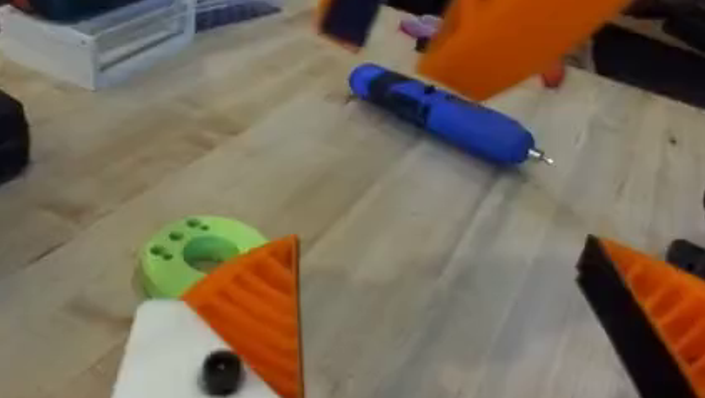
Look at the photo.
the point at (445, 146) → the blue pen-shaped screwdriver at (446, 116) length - 3 cm.
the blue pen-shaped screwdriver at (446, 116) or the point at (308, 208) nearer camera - The point at (308, 208).
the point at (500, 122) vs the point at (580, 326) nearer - The point at (580, 326).
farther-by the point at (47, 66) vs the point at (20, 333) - 25 cm.
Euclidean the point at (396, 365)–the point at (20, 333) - 22 cm.
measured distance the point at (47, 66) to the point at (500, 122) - 45 cm.
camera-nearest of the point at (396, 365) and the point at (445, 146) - The point at (396, 365).
